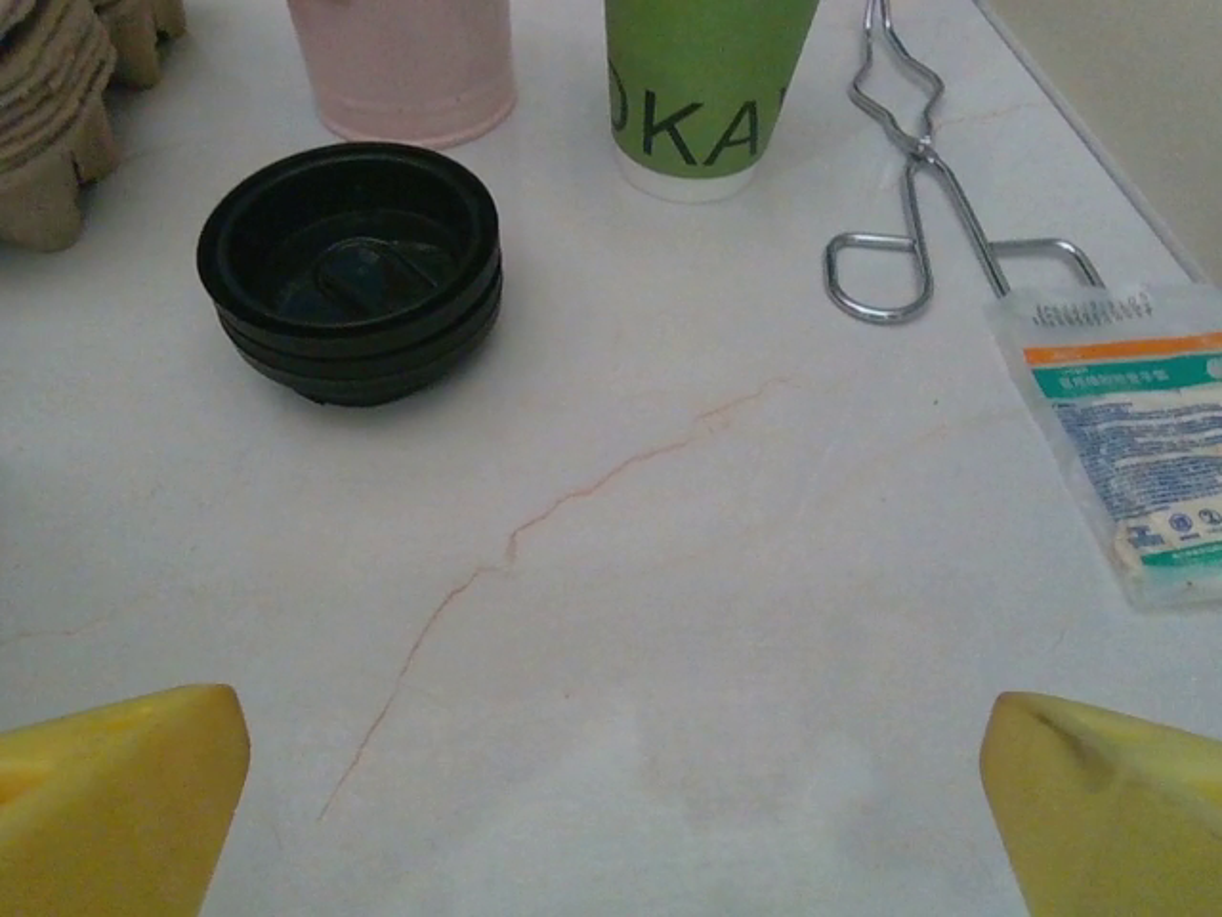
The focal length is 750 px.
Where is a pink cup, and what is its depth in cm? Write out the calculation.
Location: (409, 71)
Endpoints: (310, 74), (512, 74)
Size in the image = 512 - 310 = 202 px
Physical size ~ 8.4 cm
Distance from the camera = focal length * physical size / size in the image = 750 * 8.4 / 202 = 31.2 cm
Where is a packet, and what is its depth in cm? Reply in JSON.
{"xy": [1114, 367], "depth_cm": 26.1}
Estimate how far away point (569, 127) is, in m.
0.34
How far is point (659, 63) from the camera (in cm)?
25.9
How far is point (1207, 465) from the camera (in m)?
0.23
